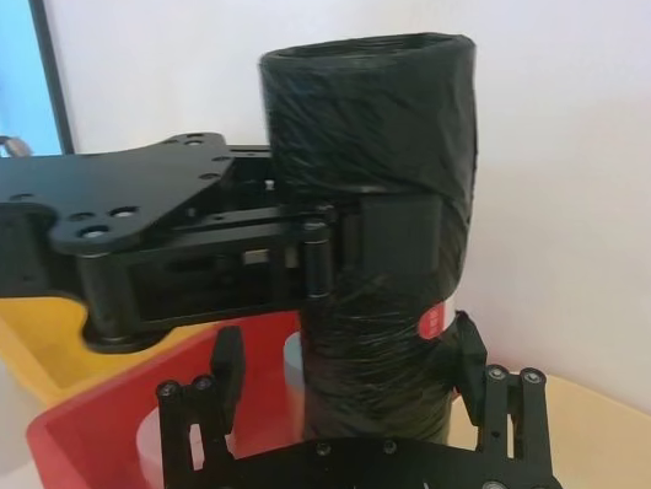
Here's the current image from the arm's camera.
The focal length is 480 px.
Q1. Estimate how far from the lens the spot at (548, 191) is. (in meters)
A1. about 0.287 m

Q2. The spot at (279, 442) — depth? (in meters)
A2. about 0.347 m

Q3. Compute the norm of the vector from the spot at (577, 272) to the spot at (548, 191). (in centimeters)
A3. about 5.2 cm

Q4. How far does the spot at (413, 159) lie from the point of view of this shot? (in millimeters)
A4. about 101 mm

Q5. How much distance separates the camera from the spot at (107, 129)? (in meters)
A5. about 0.712 m

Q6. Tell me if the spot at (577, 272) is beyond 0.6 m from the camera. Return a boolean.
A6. false

